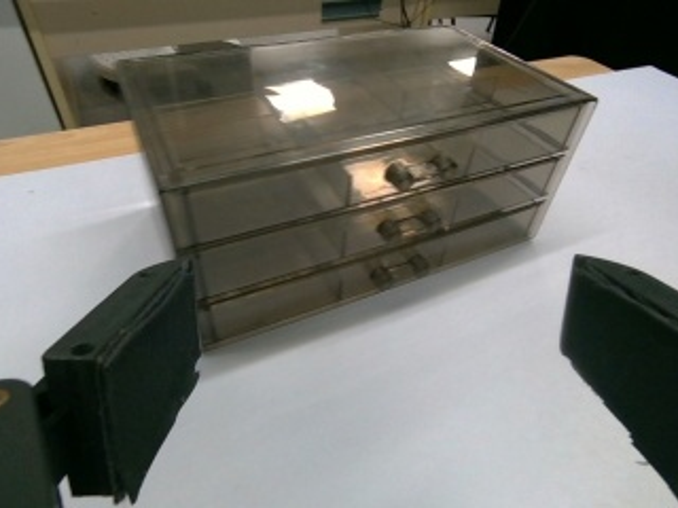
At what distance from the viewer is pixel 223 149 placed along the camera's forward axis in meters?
0.189

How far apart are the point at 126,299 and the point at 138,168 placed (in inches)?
11.92

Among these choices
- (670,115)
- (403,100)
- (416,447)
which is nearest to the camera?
(416,447)

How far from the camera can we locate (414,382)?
0.774ft

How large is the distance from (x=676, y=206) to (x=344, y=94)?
0.303 meters

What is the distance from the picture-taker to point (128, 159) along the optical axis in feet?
1.158

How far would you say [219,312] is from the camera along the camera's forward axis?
225 millimetres

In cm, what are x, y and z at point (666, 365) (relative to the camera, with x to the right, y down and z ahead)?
(5.1, 1.7, 7.2)

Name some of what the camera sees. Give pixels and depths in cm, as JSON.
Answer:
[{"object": "box", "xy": [348, 128], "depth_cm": 20.9}]

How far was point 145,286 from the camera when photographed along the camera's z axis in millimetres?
82

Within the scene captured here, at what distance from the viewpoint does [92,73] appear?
1.646 m

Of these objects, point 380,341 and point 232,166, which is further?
point 380,341

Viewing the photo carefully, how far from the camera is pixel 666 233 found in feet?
1.122

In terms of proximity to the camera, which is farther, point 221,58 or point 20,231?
point 20,231

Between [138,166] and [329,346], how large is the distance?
214mm

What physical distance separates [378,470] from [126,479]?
15.8cm

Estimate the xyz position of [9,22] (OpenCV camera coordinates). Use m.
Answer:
(-0.757, -0.533, 1.035)

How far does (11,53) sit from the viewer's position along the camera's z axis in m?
1.075
